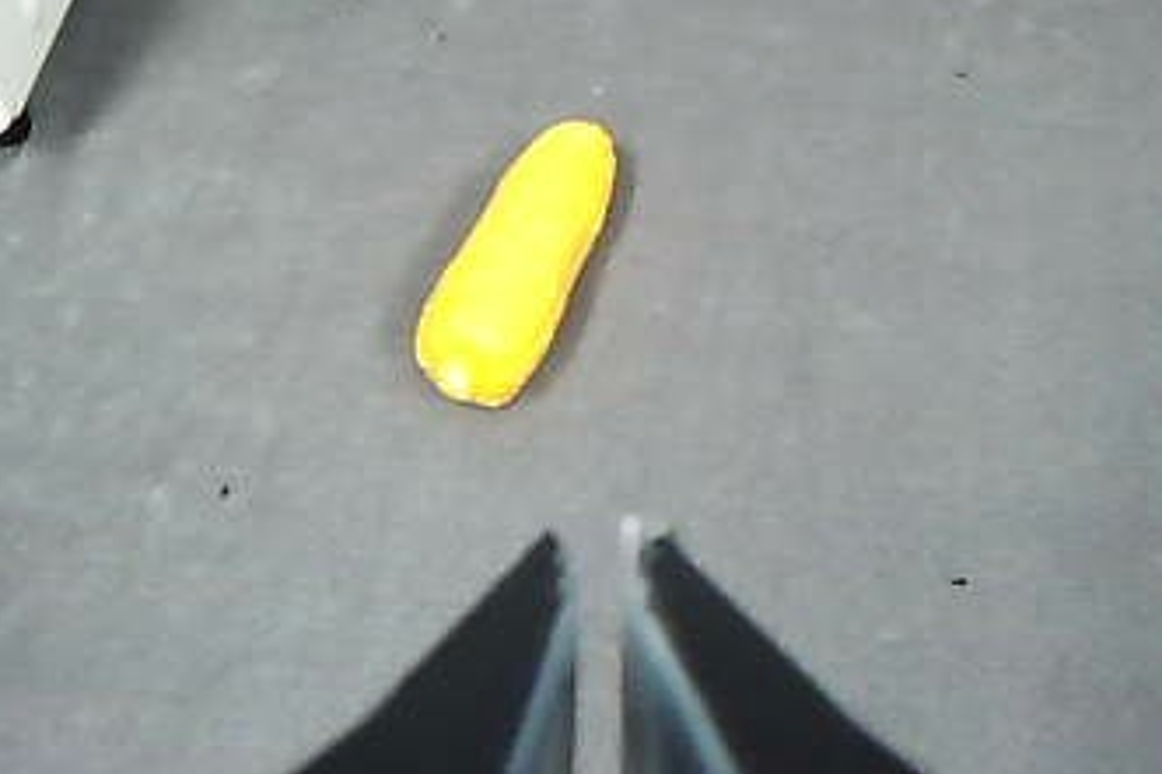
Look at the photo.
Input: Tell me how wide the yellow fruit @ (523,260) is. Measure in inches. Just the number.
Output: 1.8
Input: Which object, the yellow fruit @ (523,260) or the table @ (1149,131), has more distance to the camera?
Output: table
